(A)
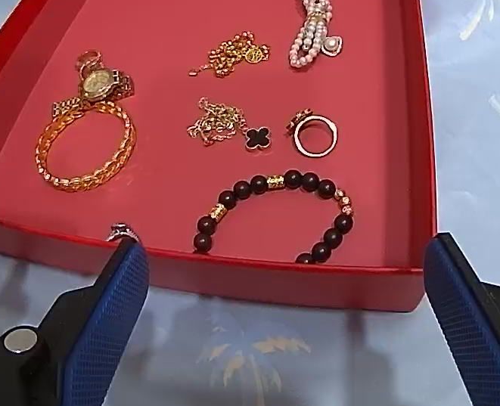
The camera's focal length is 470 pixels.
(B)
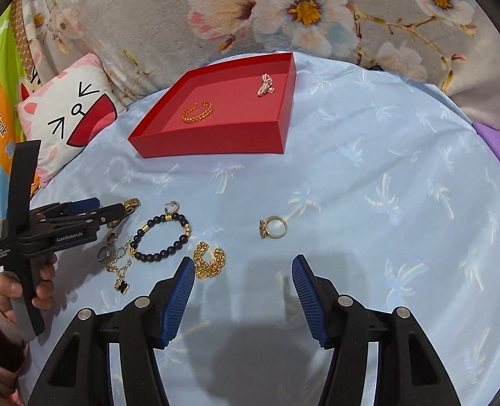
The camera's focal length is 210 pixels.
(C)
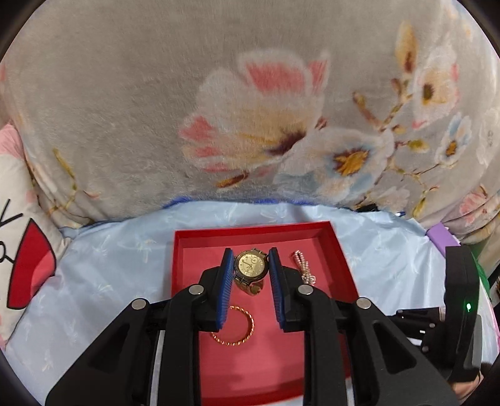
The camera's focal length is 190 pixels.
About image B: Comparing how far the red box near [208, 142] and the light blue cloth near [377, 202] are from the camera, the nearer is the light blue cloth.
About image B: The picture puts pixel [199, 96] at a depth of 39.5 centimeters.
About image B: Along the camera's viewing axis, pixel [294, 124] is 27.8 centimeters out.
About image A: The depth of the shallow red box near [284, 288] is 16.8 centimeters.
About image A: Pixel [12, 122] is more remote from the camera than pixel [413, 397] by 10.8 centimeters.
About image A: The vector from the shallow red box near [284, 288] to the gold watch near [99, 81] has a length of 16.9 centimeters.
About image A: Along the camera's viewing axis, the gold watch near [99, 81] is 26.0 centimeters out.
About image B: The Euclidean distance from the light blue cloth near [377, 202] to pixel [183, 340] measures 20.7 centimeters.
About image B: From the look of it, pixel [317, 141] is 24.8 centimeters from the camera.
